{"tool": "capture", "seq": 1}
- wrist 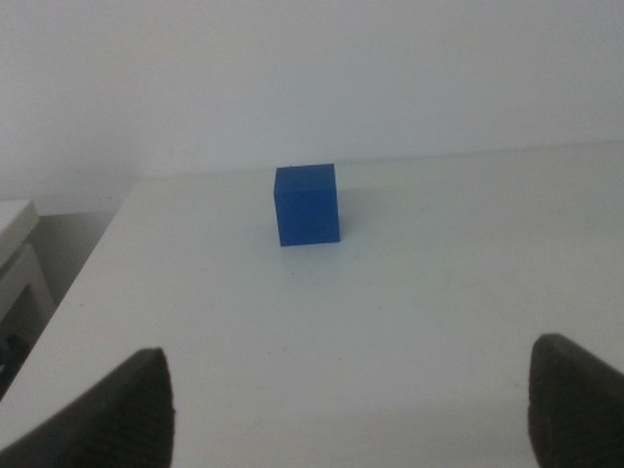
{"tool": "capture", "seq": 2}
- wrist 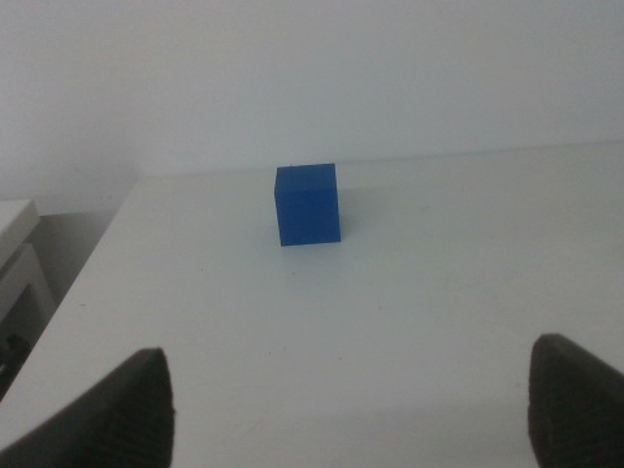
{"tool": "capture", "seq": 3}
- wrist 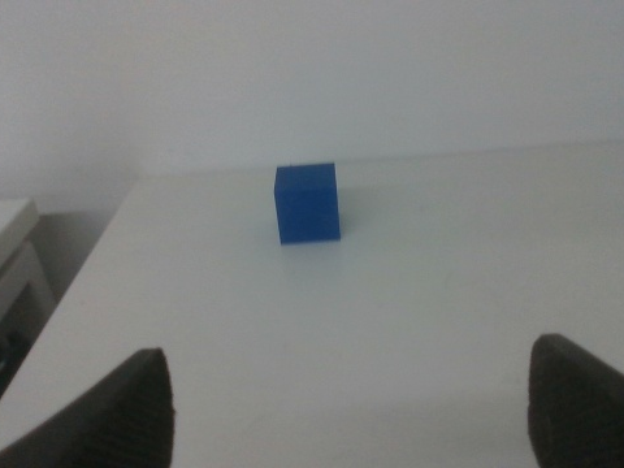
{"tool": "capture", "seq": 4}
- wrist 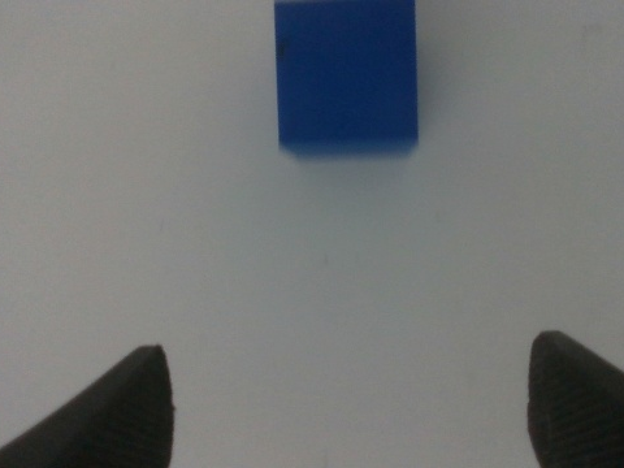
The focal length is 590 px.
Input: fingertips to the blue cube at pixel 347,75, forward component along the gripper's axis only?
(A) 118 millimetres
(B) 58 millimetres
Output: (A) 118 millimetres
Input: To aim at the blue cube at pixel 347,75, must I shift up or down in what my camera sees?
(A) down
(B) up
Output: (B) up
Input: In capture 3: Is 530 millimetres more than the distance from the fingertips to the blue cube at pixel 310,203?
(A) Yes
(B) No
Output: (A) Yes
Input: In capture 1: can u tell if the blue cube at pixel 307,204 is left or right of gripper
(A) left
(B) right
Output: (A) left
